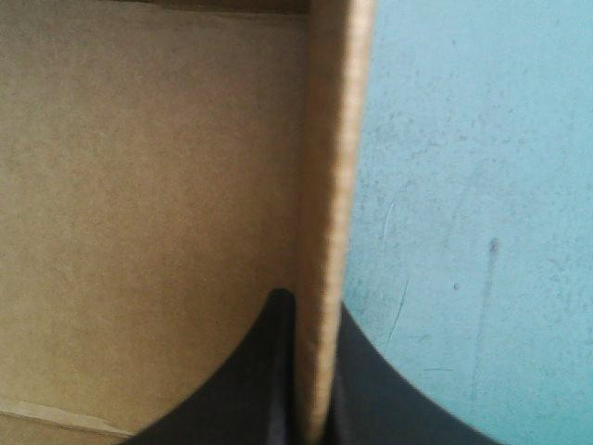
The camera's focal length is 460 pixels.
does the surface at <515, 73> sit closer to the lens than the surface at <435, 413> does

No

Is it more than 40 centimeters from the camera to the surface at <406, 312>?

No

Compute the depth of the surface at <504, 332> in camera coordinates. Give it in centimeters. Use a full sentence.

The surface at <504, 332> lies at roughly 30 centimeters from the camera.

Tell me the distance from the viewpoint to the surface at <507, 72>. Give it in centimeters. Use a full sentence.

Seen from the camera, the surface at <507, 72> lies at a depth of 32 centimeters.

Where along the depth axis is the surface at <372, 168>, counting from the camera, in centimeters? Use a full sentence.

In this image, the depth of the surface at <372, 168> is roughly 31 centimeters.

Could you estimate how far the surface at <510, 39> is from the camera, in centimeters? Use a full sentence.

The surface at <510, 39> lies at roughly 32 centimeters from the camera.

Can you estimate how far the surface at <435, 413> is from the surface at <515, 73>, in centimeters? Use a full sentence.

The 3D distance between the surface at <515, 73> and the surface at <435, 413> comes to 31 centimeters.

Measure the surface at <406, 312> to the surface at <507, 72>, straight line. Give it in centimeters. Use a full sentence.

The vector from the surface at <406, 312> to the surface at <507, 72> has a length of 18 centimeters.

